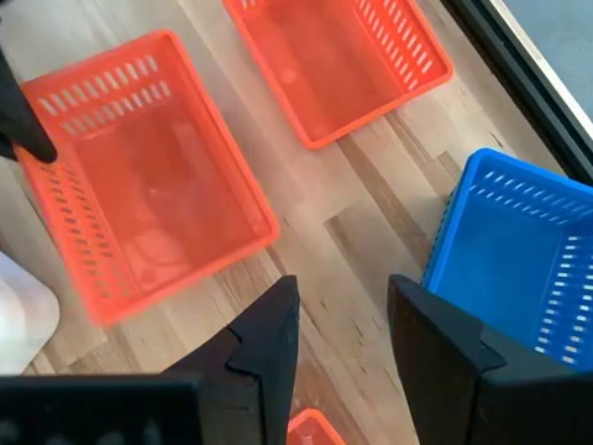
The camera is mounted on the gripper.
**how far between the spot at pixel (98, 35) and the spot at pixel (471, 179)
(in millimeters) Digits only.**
305

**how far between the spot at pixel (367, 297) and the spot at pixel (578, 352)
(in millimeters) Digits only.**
139

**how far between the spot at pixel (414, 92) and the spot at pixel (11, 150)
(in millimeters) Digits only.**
245

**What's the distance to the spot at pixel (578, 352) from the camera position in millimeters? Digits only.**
247

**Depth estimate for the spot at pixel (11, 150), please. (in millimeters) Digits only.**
230

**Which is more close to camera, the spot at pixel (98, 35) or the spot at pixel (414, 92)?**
spot at pixel (414, 92)

